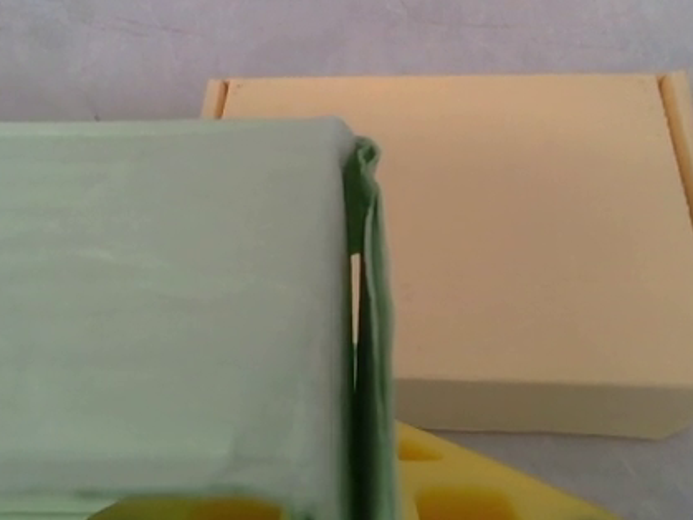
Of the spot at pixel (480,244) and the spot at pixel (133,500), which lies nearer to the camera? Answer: spot at pixel (133,500)
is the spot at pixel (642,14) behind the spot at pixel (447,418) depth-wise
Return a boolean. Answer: True
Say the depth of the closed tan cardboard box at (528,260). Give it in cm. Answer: 17.5
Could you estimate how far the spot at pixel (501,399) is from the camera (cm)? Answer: 17.2
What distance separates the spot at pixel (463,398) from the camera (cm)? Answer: 17.3
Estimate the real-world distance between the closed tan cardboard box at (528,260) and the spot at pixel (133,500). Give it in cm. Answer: 12.9
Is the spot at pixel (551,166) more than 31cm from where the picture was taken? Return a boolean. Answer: False
